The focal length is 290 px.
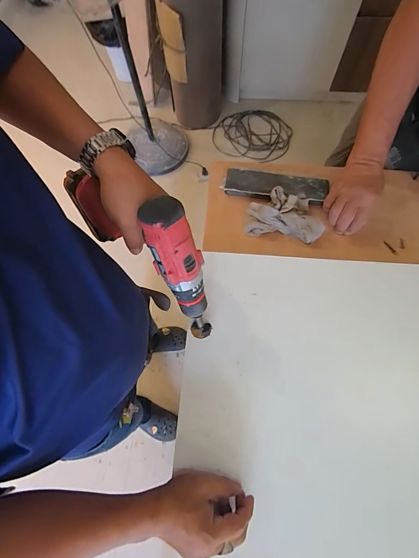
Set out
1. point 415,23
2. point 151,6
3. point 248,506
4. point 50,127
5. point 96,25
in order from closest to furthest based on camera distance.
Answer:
point 50,127, point 248,506, point 415,23, point 151,6, point 96,25

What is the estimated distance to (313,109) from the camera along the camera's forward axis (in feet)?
6.029

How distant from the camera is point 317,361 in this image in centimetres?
53.2

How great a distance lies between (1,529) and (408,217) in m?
0.794

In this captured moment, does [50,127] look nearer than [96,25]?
Yes

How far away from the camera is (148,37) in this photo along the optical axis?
1.508 metres

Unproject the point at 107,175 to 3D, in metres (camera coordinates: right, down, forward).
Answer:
(-0.114, -0.116, 0.322)

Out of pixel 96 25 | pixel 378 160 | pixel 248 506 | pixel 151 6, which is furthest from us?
pixel 96 25

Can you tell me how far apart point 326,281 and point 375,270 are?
0.090m

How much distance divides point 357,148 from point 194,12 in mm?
1203

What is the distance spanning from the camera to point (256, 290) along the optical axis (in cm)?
52.8

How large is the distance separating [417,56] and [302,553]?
2.487 feet

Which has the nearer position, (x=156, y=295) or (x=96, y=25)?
(x=156, y=295)

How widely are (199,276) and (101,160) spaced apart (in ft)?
0.574

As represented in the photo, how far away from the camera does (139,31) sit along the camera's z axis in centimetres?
149.2

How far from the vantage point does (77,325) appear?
264 mm

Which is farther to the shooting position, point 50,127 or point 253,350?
point 253,350

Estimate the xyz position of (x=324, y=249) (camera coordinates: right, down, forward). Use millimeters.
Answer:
(226, -58, 561)

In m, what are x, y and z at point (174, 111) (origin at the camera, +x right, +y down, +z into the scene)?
(-0.212, -1.028, 1.755)

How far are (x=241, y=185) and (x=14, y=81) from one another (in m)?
0.413

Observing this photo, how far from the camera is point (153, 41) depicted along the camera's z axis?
4.906 feet

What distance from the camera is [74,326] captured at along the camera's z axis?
10.30 inches

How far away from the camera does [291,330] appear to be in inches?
21.15
